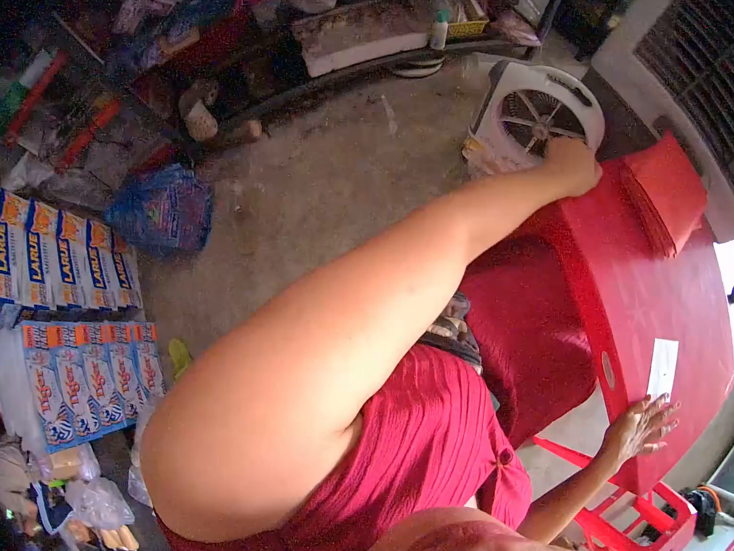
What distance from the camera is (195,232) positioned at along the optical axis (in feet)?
2.933

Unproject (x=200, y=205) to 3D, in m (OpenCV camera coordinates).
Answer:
(-0.592, -0.247, 0.908)

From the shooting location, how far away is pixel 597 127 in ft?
1.552

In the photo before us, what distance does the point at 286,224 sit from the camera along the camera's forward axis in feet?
3.074

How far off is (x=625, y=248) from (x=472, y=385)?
0.356m

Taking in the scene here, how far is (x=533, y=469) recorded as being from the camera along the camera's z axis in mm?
799

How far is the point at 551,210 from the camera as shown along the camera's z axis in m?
0.369

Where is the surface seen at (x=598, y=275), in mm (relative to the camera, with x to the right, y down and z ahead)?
(331, -3, 331)

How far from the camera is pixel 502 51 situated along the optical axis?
81.6 cm

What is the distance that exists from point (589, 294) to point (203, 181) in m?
1.169

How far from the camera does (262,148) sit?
3.268 feet

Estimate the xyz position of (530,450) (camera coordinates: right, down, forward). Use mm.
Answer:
(558, 615, 783)

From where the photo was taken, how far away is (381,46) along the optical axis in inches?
33.01

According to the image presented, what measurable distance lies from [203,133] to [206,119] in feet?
0.174

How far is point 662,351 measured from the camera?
0.964ft
